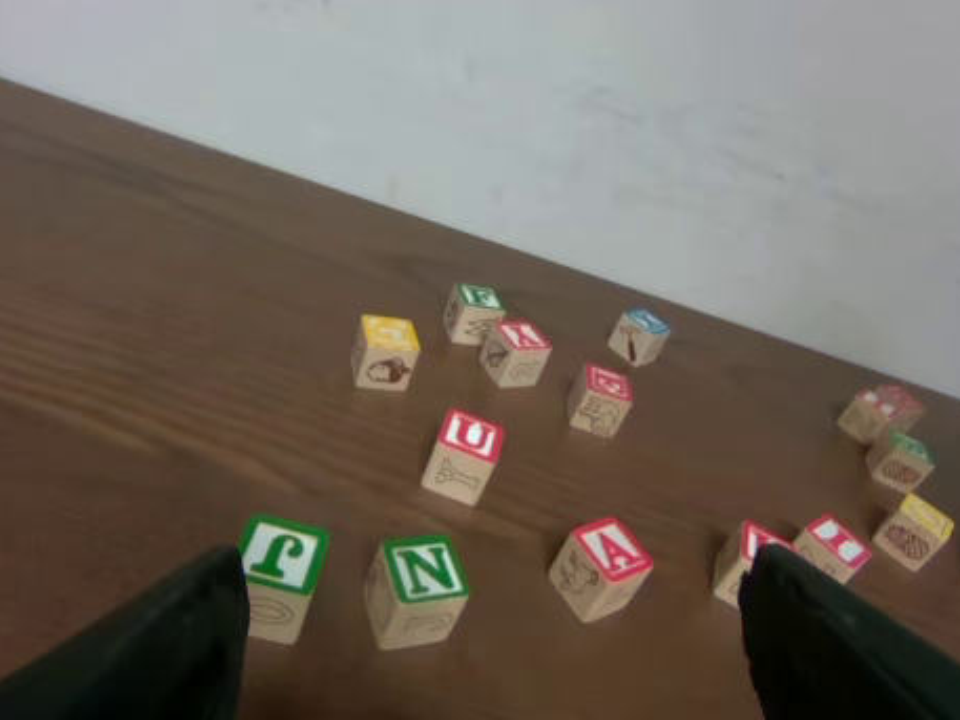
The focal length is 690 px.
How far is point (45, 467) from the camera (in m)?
0.280
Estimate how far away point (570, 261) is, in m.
0.632
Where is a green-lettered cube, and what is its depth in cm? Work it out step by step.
Pixel: (282, 548)
Edges: (259, 636), (291, 520)
Apparent size = √((291 − 259)² + (636 − 520)²) = 120 px
Real size ≈ 4.2 cm
Distance from the camera = focal length × real size / apparent size = 690 × 4.2 / 120 = 24.1 cm
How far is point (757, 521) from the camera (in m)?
0.411
